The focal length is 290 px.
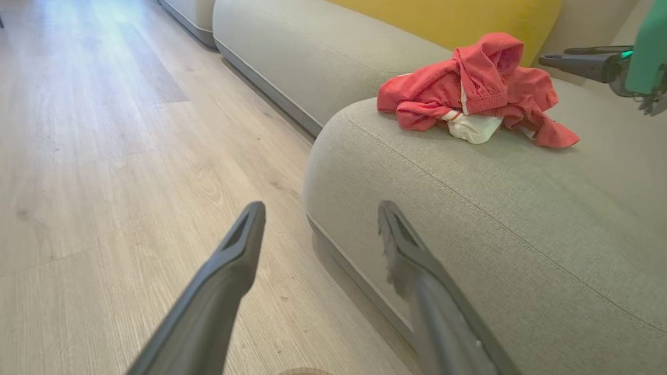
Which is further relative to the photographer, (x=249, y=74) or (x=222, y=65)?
(x=222, y=65)

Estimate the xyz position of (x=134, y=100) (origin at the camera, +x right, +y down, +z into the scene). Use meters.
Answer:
(-0.740, -0.325, 1.016)

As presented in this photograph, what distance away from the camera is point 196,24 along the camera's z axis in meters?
1.478

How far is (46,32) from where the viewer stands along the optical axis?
1348 mm

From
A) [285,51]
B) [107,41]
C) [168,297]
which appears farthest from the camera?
[107,41]

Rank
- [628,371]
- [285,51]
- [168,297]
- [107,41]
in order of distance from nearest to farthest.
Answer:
[628,371]
[168,297]
[285,51]
[107,41]

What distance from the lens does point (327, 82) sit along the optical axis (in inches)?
32.36

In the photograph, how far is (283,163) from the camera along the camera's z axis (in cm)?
90.0

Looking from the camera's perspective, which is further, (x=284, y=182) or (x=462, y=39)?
(x=462, y=39)

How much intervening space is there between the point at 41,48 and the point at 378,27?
5.010 ft

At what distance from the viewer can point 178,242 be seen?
0.614 meters

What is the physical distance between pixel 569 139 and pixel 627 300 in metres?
0.251

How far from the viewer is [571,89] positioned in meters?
0.908

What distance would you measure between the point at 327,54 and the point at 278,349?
2.455 feet

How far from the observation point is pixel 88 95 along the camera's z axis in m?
0.977

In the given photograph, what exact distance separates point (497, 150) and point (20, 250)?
872mm

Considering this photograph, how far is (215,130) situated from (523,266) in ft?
3.091

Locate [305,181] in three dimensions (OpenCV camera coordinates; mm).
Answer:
(-59, -14, 582)

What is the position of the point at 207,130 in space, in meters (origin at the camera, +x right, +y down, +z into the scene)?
(-0.429, -0.193, 0.953)

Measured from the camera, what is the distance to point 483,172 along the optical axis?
373mm

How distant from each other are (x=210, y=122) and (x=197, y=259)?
57.6 cm

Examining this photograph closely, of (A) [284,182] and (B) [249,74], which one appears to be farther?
(B) [249,74]

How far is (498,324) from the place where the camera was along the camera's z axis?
1.094 feet
